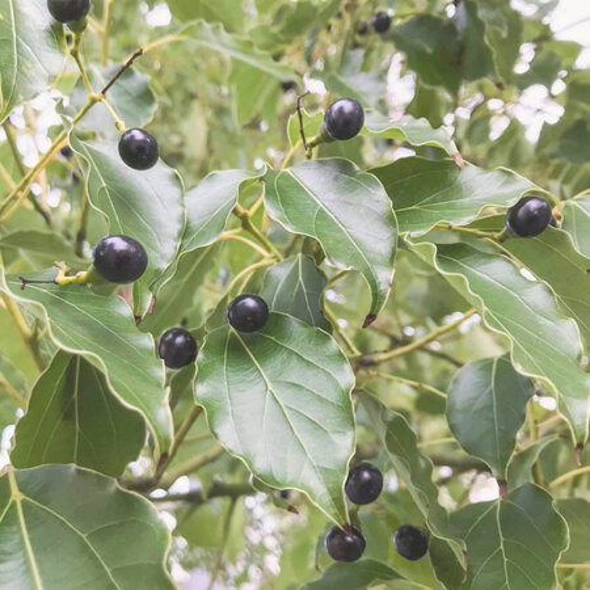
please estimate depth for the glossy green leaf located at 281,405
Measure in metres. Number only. 0.199
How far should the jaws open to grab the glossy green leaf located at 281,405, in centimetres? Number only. 2.8
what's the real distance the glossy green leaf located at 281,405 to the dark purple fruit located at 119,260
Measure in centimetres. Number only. 4.0
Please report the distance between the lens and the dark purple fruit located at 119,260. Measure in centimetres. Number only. 19.5
